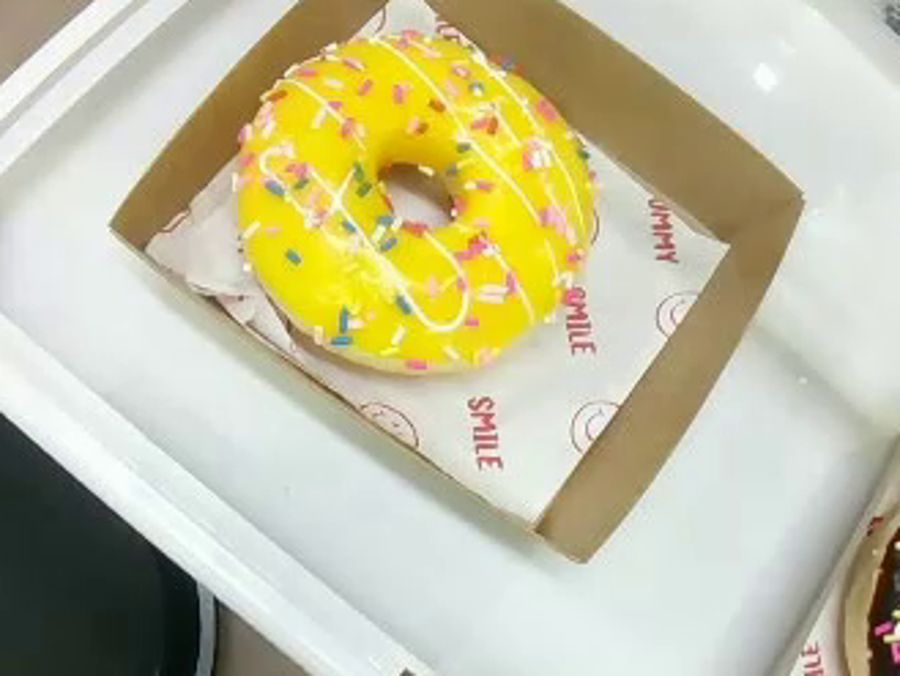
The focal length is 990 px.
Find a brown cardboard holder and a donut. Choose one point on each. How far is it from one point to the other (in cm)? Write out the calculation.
Brown cardboard holder: at (679, 149), depth ≈ 27.0 cm
Donut: at (387, 291), depth ≈ 23.1 cm
Difference in the image plane ≈ 9.9 cm
Depth difference = 27.0 − 23.1 = 3.9 cm
Total distance = √(difference in the image plane² + depth difference²) = √(9.9² + 3.9²) = 10.6 cm
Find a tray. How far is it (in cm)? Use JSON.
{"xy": [594, 669], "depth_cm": 25.7}
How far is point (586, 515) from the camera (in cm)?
24.8
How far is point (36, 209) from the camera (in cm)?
25.1
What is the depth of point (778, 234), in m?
0.259
